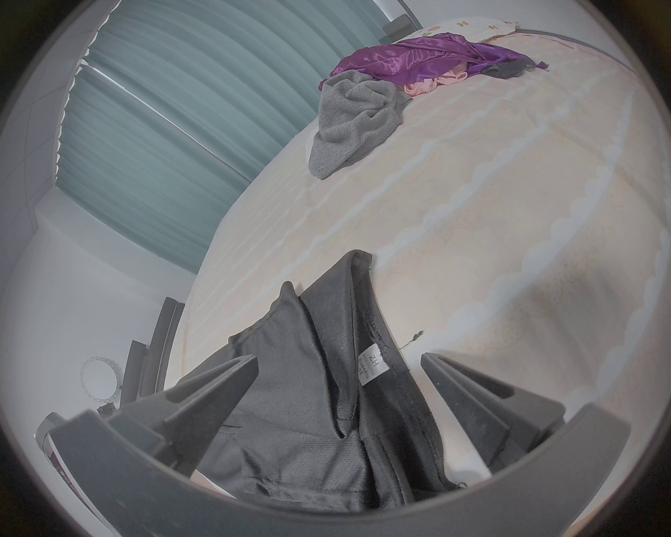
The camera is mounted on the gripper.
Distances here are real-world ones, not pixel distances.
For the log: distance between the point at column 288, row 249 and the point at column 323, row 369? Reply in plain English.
I get 18.3 cm.
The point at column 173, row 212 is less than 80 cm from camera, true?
nope
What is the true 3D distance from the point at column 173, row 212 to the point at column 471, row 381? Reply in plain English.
Straight line: 228.0 cm.
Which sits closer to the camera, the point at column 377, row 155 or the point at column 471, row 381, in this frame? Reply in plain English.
That would be the point at column 471, row 381.
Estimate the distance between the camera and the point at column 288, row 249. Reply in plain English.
25.8 cm or so.
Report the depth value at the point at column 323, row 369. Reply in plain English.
Approximately 11.4 cm.
